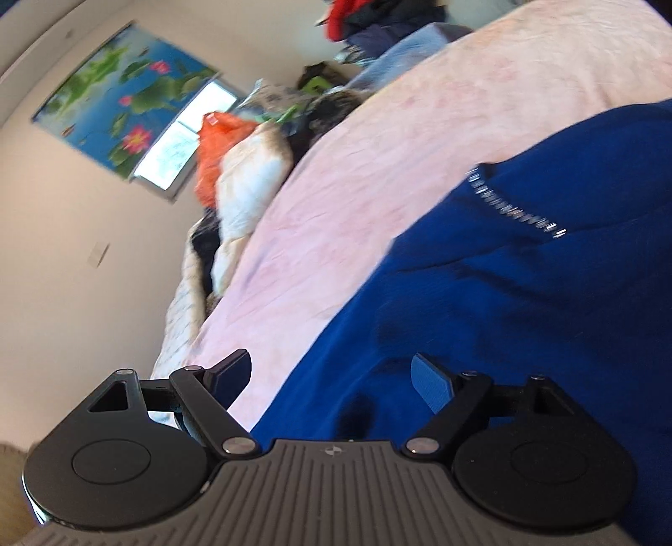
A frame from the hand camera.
Q: Measure the straight-line distance from the point at (172, 77) to the wall switch at (98, 255). (Unit: centimetres)
A: 153
Q: Now determine: the point at (172, 77) or the point at (359, 305), which is farther from the camera?
A: point at (172, 77)
Q: Give me the depth of the wall switch at (98, 255). (Unit: centimetres)
A: 172
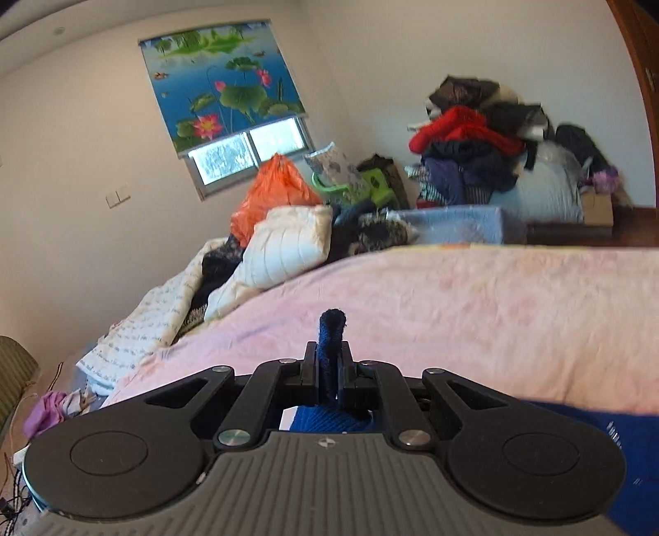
Q: Measure the straight-line distance from the cream quilted jacket at (288, 248) to the lotus-printed roller blind at (223, 83). (Unit: centimetres)
A: 203
Q: Now determine: the orange plastic bag at (270, 194) or the point at (370, 31), which is farther from the camera?
A: point at (370, 31)
Q: Give me the depth of the pink bedspread at (474, 313). (Unit: centimetres)
A: 49
